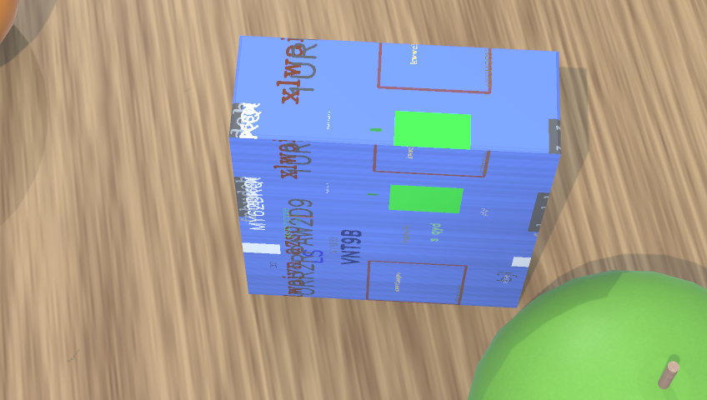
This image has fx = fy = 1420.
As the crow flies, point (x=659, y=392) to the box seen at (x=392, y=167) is 3 inches.
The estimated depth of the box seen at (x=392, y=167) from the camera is 13 inches.
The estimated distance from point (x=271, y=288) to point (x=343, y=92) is 3 inches.
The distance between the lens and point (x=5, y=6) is 16 inches.
